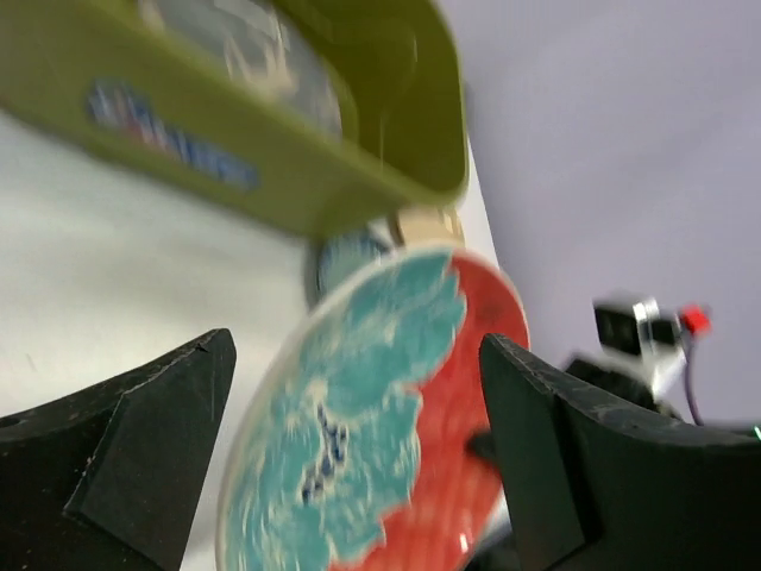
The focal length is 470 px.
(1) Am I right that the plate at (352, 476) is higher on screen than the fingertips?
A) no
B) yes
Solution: A)
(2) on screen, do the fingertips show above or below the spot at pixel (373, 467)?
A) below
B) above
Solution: B)
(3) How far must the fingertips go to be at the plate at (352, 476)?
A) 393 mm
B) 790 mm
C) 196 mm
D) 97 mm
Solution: D)
